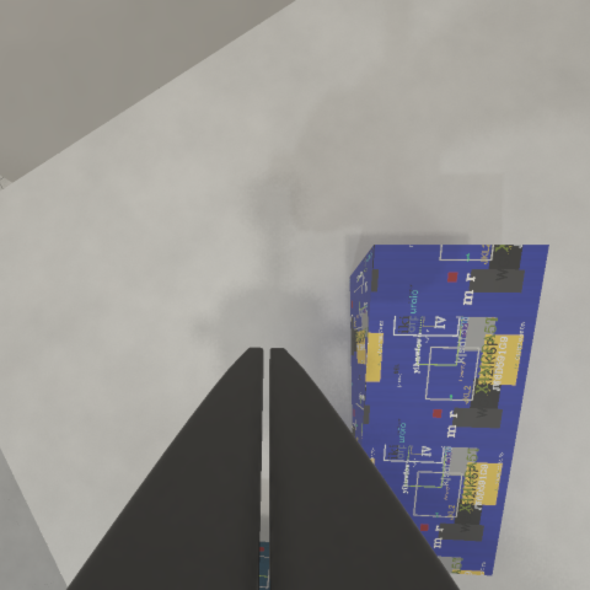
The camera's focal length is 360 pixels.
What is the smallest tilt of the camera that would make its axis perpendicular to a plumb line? 81°
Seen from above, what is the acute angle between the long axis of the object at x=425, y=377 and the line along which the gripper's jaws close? 89°
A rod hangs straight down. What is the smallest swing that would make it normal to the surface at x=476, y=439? 23°
